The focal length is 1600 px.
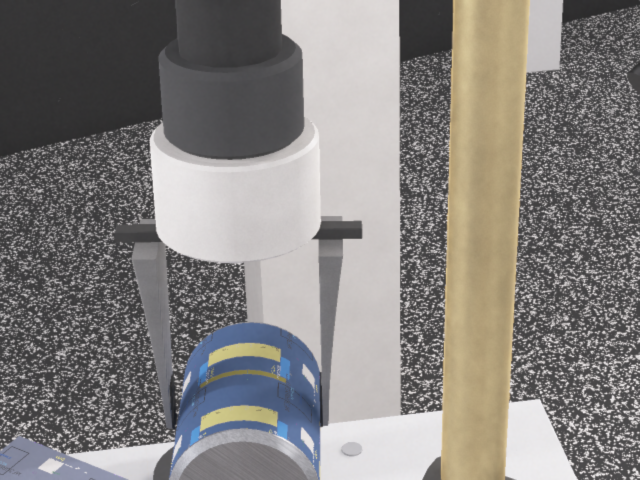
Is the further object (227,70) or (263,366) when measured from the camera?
(263,366)

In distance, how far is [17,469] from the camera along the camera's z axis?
4.130 ft

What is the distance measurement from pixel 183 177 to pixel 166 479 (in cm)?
63.7

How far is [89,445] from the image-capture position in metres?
2.675

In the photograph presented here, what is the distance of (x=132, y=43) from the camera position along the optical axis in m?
3.616

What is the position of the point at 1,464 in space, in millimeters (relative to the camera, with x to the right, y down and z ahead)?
(-251, 177, 1265)

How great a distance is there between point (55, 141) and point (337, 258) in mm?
2955

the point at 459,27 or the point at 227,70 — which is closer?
the point at 227,70

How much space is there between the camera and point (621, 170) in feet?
11.333

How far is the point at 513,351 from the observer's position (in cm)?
287.7

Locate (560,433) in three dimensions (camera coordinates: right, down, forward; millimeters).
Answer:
(400, 322, 2667)

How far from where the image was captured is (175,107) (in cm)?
72.0

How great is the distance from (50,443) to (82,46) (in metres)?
1.172

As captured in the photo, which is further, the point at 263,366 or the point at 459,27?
the point at 459,27

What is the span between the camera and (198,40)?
0.708m

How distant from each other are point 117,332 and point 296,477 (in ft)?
7.297

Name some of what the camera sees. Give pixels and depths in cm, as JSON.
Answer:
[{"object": "can", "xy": [249, 408], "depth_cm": 78.1}]

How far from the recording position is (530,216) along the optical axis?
329.4 cm
